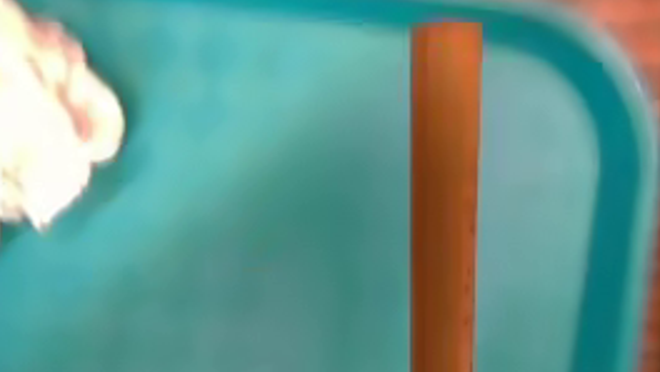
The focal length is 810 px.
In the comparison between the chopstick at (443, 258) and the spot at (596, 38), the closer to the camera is the chopstick at (443, 258).
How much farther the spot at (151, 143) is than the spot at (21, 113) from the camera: 0.05 meters.
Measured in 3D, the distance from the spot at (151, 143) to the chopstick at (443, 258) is 0.18 meters.
